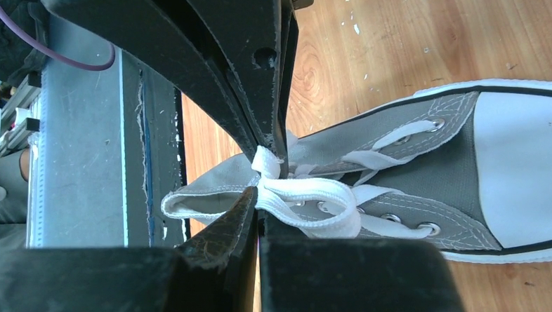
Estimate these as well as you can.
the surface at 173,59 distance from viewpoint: 3.5 inches
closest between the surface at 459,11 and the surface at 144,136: The surface at 459,11
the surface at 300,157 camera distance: 7.7 inches
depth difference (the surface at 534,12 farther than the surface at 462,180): 1.1 inches
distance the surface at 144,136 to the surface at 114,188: 4.0 inches
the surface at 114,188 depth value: 16.7 inches
